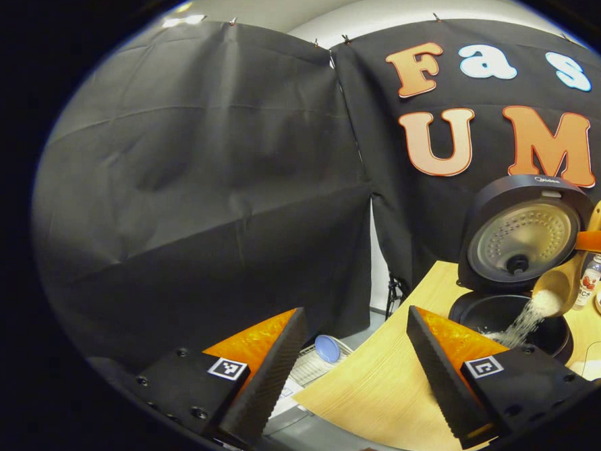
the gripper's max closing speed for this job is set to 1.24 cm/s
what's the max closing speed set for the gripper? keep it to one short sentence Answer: the max closing speed is set to 1.24 cm/s.
Let me know the depth of the rice cooker at (508, 314). Answer: The rice cooker at (508, 314) sits about 231mm away.
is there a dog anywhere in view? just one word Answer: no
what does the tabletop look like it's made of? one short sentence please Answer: it looks like it's made of light wood.
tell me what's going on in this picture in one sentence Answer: white grains are being poured from a tan container into an open dark cooker on a table, with black curtains and big cutout letters behind and two gripper fingers in front.
Estimate the distance between the camera and the spot at pixel (394, 200). Answer: 997mm, roughly.
